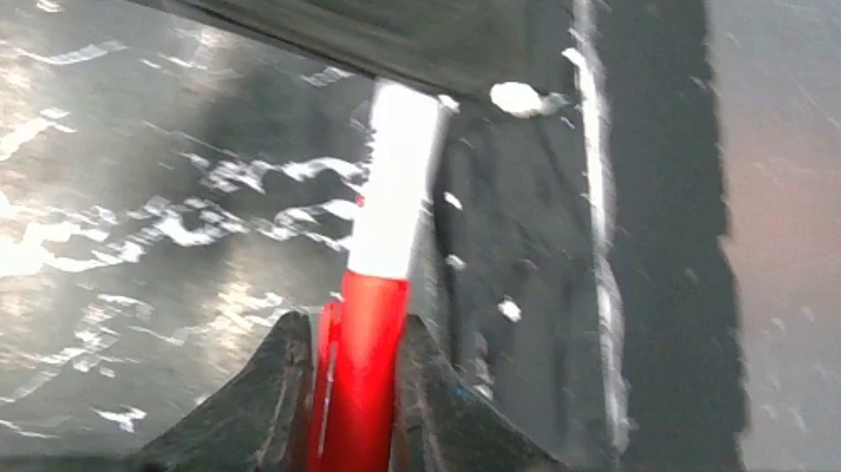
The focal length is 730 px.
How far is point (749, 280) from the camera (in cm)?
30.2
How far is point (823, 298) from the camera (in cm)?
30.1
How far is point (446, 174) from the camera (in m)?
0.310
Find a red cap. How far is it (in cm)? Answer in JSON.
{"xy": [354, 399], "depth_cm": 11.7}
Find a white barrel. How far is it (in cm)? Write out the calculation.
Pixel: (397, 188)
Endpoints: (383, 276), (413, 90)
Span in the image = √((413 - 383)² + (276 - 90)²) = 188 px
True span ≈ 3.1 cm
Depth = focal length · true span / span in the image = 730 · 3.1 / 188 = 12.0 cm
